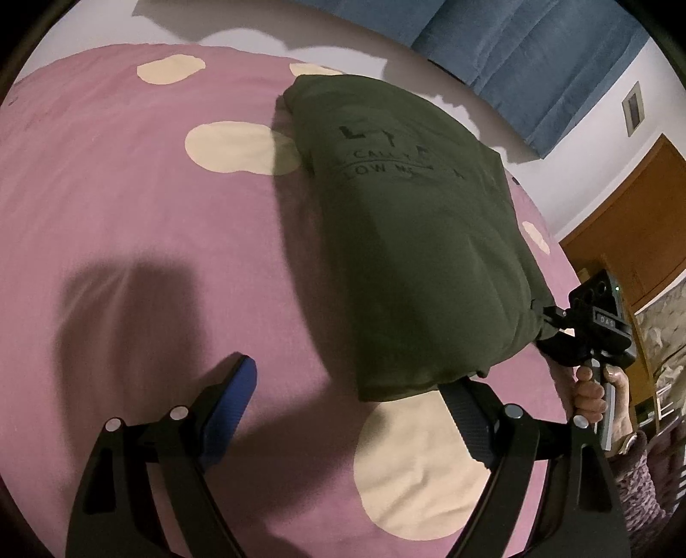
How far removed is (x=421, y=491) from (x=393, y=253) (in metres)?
0.123

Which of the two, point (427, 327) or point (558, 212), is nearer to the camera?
point (427, 327)

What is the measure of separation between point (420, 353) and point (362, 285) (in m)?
0.038

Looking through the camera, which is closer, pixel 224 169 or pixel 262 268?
pixel 262 268

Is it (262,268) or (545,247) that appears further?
(545,247)

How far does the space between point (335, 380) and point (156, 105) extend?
299 mm

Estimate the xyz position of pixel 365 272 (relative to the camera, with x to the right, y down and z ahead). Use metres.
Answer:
(0.009, -0.007, 0.113)

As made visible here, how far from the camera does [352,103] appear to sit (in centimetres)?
17.4

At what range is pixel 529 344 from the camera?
227 mm

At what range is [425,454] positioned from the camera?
0.118 m

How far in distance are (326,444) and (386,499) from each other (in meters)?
0.044

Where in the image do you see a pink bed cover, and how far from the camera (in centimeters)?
[129,241], 10.5 centimeters

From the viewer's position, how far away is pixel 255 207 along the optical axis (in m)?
0.157

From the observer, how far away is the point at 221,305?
116 mm

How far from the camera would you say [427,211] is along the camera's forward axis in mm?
115

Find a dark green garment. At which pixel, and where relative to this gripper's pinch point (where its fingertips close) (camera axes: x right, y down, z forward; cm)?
[412,241], offset (2.9, -5.5, -2.3)

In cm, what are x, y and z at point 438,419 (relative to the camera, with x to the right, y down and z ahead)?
(5.6, 7.7, 13.4)

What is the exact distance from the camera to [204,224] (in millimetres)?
133

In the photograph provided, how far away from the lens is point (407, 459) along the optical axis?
11.3cm
